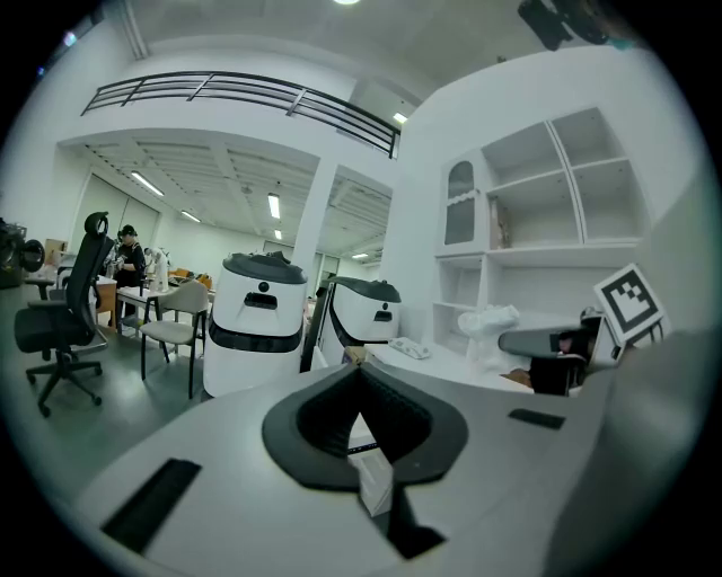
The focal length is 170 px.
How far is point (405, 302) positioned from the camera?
56.12 inches

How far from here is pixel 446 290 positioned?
36.20 inches

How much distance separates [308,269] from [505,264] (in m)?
1.51

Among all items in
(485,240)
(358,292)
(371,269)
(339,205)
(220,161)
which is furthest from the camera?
(371,269)

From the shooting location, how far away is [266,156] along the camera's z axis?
1.78m

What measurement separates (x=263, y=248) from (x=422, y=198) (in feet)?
15.40

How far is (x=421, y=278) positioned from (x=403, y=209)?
2.859ft

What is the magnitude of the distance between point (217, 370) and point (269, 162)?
260.0 cm

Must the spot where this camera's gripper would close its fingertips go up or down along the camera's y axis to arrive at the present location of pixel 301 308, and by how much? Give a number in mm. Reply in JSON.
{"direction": "down", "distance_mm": 77}

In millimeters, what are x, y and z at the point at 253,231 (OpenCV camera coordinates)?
(-3128, -1588, 4351)

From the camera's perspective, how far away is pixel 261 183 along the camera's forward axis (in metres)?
2.43

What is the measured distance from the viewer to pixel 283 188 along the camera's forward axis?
260.5 centimetres

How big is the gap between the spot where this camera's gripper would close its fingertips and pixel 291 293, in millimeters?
853

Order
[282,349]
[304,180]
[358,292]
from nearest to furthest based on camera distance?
1. [282,349]
2. [358,292]
3. [304,180]

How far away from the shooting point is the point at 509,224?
69.3 cm

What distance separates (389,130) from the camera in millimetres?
2099

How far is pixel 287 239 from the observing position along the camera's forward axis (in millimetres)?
4478

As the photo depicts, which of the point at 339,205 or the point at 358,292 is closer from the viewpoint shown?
the point at 358,292

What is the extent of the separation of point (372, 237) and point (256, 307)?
151.32 inches

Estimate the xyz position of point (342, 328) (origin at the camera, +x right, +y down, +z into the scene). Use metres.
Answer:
(-0.119, 0.278, 1.080)

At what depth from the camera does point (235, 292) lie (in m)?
0.72

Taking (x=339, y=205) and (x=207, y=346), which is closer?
(x=207, y=346)

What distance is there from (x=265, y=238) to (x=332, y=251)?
2064 mm

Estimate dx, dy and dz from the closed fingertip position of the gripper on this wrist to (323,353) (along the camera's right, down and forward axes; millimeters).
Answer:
(-271, 423, 1024)

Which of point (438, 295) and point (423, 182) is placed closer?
point (438, 295)

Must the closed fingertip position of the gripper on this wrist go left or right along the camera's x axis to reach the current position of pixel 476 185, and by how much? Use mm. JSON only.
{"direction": "right", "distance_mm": 585}

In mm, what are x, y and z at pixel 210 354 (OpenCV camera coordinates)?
(-760, 348, 658)
